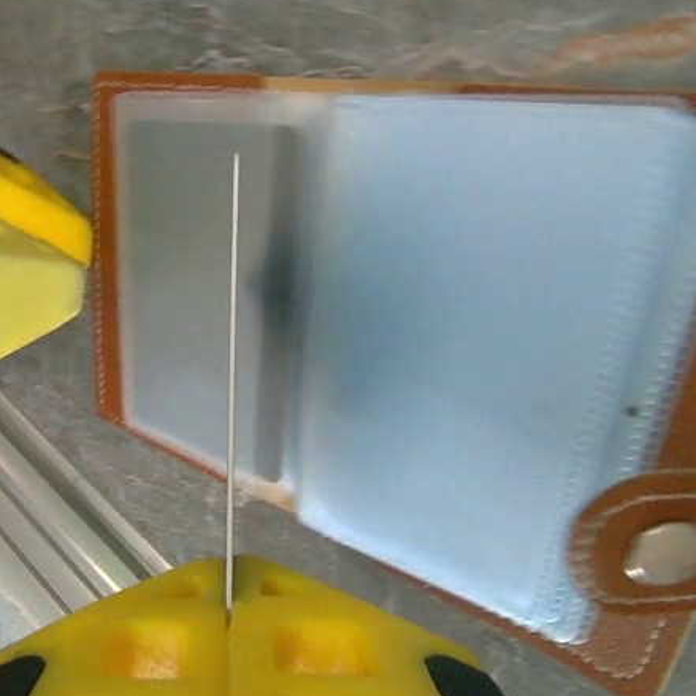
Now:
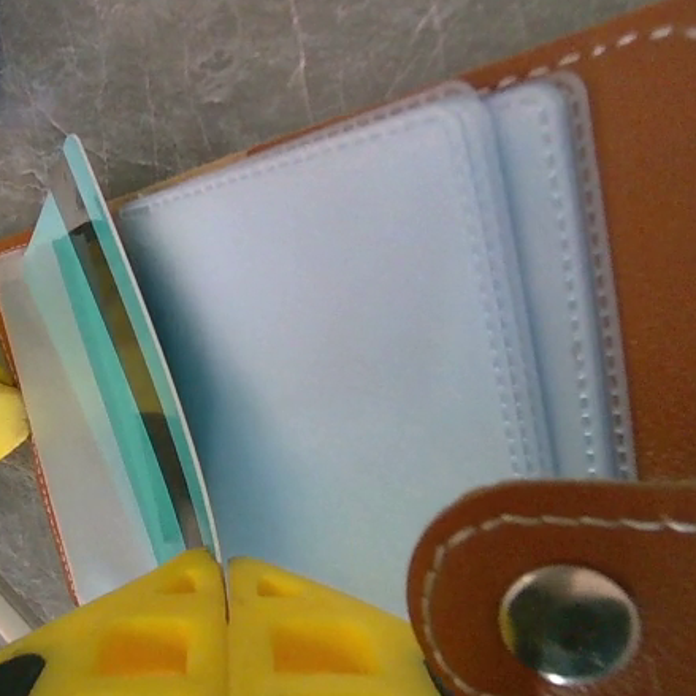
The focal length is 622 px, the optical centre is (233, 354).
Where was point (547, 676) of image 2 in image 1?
out of view
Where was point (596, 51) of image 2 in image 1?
out of view
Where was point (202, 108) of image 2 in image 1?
out of view
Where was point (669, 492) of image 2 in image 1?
on the gripper
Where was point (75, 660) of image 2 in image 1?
on the gripper
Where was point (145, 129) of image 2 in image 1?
out of view
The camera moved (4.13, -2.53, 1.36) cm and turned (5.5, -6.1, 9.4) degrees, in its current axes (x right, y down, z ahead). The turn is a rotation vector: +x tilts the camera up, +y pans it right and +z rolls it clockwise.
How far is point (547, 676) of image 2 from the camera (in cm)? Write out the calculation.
In image 1: out of view, so can't triangulate
Depth by eye ~ 4.4 cm
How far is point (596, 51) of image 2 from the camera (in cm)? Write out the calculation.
In image 1: out of view, so can't triangulate
Depth by eye ~ 5.6 cm
